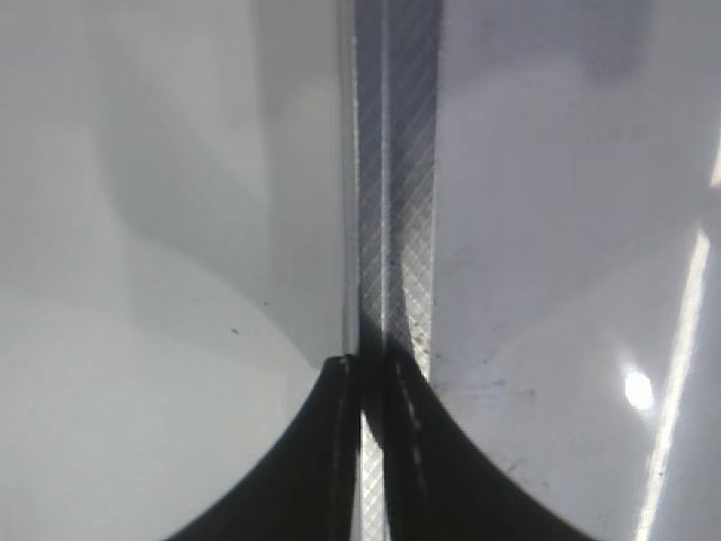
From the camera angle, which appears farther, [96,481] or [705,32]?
[96,481]

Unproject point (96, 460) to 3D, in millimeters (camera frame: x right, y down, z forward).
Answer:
(-62, 49, 132)

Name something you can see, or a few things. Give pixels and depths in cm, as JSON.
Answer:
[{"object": "grey frame strip", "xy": [394, 169], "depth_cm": 10.8}]

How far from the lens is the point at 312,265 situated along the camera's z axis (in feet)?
0.398

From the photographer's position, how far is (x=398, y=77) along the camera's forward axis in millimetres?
103

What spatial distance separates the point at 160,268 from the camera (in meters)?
0.117

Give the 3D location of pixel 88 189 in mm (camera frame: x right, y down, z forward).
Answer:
(-53, -12, 108)

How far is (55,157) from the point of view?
0.105m

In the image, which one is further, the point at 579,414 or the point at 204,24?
the point at 579,414

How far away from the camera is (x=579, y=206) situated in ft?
0.381

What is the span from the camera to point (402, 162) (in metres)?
0.108

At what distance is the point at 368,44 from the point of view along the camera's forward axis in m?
0.101

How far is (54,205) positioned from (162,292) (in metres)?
0.027

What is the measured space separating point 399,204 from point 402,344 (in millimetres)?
30

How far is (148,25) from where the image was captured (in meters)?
0.100

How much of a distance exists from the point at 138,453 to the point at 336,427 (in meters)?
0.070

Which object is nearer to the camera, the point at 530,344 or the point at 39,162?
the point at 39,162
